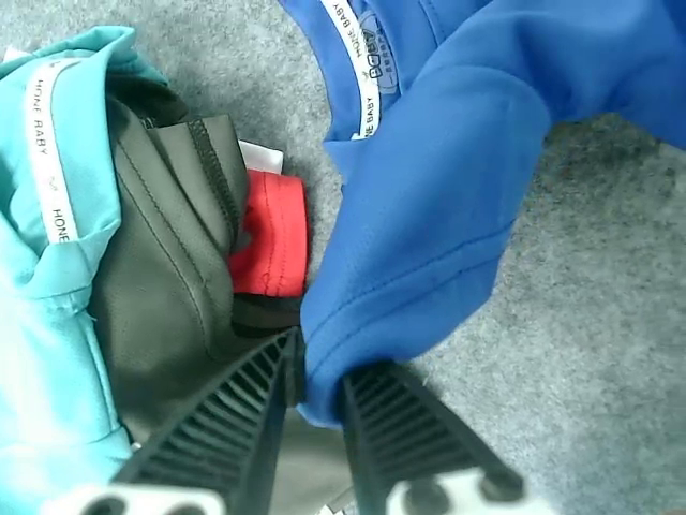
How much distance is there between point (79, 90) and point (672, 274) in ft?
0.812

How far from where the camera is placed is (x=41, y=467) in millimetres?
179

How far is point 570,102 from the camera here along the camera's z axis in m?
0.159

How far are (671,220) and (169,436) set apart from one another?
21.1 centimetres

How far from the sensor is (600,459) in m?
0.220

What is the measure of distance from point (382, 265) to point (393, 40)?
0.141 m

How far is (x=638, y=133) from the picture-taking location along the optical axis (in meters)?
0.203

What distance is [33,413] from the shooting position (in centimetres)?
16.5

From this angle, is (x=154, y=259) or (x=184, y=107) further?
(x=184, y=107)

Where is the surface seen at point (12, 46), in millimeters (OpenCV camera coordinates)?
(-187, -120, 274)

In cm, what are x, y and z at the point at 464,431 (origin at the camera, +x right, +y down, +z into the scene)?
(2.3, 3.1, 8.8)

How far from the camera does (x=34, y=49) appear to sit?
270mm

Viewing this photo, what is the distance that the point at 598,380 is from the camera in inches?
8.55

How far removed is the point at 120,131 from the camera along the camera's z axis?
190 millimetres

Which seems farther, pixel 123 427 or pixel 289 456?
pixel 289 456

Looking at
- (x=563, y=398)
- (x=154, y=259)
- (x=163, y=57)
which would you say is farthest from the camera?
(x=163, y=57)

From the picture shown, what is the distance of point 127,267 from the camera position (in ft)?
0.597

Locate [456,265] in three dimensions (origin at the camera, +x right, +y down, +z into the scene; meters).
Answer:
(0.029, 0.002, 0.123)

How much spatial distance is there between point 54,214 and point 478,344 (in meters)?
0.186

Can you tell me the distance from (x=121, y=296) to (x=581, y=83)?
17.2 centimetres

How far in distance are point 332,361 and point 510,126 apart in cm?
7.3

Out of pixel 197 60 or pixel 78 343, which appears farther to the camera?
pixel 197 60

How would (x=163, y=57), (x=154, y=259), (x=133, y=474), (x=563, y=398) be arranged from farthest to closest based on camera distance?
(x=163, y=57)
(x=563, y=398)
(x=154, y=259)
(x=133, y=474)
